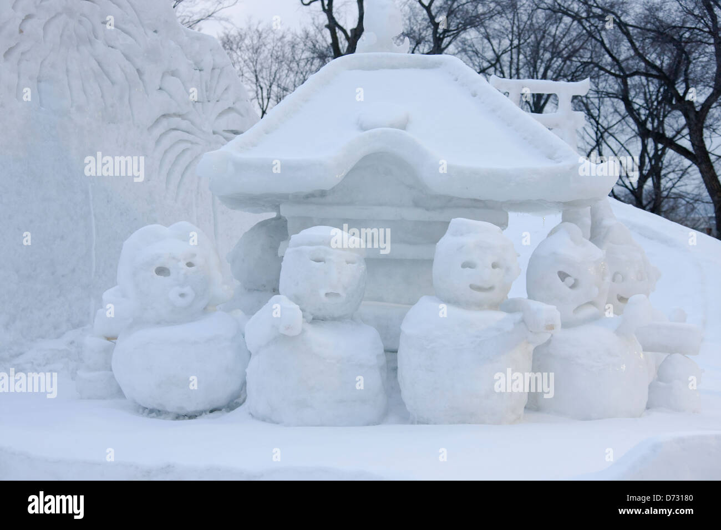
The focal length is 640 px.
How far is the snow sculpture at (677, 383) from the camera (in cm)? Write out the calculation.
Opposite edges: (674, 353), (674, 411)
Real span ≈ 24.3 cm
Apparent span = 411 - 353 = 58 px
Distance from the camera = focal length · real span / apparent span = 640 · 24.3 / 58 = 268.1 cm
